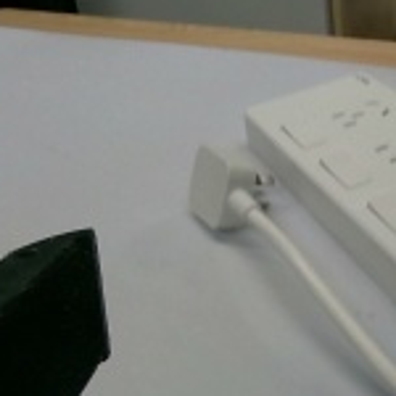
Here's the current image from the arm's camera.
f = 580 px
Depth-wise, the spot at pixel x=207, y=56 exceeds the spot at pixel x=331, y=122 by 17.1cm.
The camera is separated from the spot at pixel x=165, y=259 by 28.6cm.
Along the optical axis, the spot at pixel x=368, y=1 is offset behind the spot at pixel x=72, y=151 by 124.5cm.
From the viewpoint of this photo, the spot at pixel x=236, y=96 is 41.6cm away.
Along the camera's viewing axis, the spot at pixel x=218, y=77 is 44.6cm out.
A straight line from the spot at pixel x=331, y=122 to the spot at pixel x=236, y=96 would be 11.7cm long.
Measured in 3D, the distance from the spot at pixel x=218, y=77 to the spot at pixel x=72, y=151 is 12.4cm.
